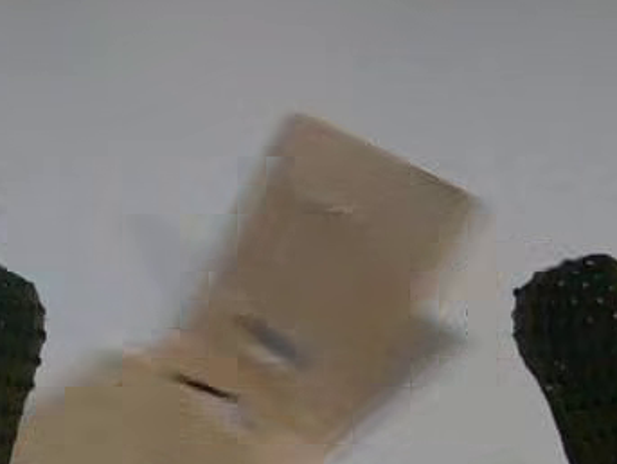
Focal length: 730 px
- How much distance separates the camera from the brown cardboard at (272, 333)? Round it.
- It's about 7 inches away.
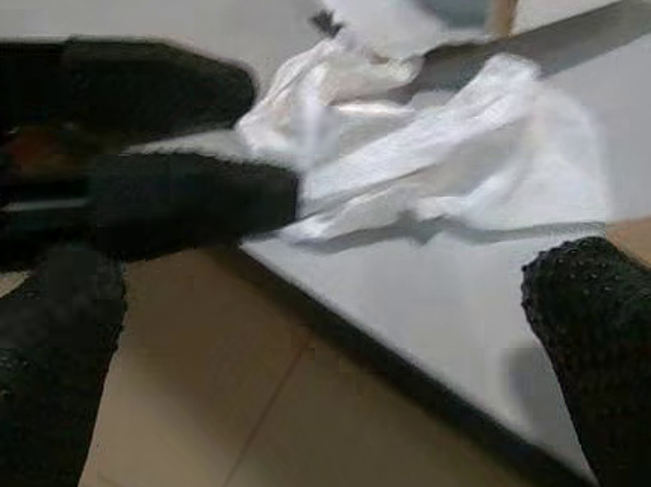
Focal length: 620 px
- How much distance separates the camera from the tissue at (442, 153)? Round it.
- It's about 6 inches away.
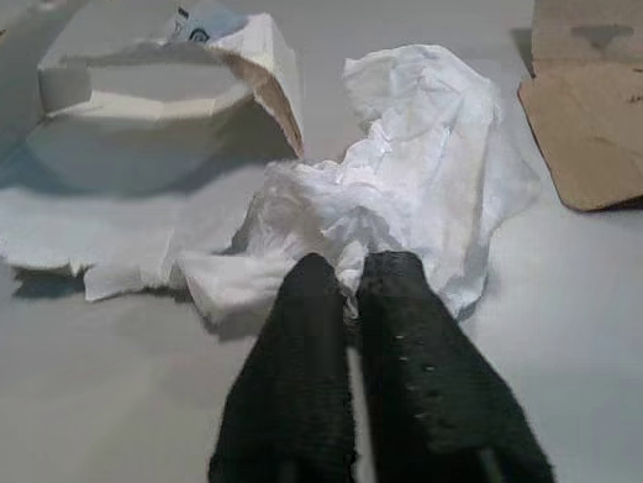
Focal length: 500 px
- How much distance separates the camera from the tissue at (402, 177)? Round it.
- It's about 5 inches away.
